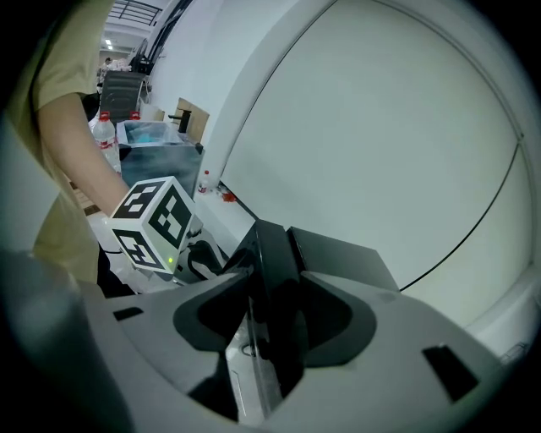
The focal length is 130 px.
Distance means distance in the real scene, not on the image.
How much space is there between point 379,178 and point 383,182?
0.031 metres

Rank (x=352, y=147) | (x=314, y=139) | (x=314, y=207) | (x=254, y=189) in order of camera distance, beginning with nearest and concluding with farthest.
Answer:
(x=352, y=147) < (x=314, y=139) < (x=314, y=207) < (x=254, y=189)

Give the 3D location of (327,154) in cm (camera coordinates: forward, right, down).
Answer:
(66.5, 30.9, -32.6)

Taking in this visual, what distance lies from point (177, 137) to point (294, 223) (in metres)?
1.015

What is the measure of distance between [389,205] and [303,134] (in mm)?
657

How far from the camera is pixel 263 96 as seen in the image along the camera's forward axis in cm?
70.1

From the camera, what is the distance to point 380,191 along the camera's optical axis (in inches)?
23.13

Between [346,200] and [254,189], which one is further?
[254,189]

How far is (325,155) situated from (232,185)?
2.508 ft

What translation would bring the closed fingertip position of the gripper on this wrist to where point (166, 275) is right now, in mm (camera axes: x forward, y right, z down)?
(20, -131, 30)

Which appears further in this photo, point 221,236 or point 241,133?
point 221,236

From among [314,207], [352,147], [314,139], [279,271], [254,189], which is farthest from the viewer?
[254,189]

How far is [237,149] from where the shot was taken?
92.1 centimetres

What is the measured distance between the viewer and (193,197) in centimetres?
101.5

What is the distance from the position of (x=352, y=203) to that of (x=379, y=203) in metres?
0.165

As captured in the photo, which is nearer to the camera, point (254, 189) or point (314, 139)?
point (314, 139)

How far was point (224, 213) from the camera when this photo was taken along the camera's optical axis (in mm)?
1042

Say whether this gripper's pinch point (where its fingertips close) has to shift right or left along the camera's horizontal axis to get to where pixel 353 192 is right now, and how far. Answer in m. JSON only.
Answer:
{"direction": "right", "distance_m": 0.469}

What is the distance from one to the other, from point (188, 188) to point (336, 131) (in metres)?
1.096

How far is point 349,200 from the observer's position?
2.248 feet

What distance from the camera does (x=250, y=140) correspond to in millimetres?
851

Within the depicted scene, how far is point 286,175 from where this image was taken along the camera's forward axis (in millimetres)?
821

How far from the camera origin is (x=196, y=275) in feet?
0.555

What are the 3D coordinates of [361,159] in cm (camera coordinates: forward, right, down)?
(58.9, 47.9, -28.3)

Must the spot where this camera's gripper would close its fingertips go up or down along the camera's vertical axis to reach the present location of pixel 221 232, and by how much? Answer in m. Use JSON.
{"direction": "down", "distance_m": 0.120}

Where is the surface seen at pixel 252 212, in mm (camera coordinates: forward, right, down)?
(1159, -193, 12)

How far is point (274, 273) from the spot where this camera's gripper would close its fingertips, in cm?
0.8
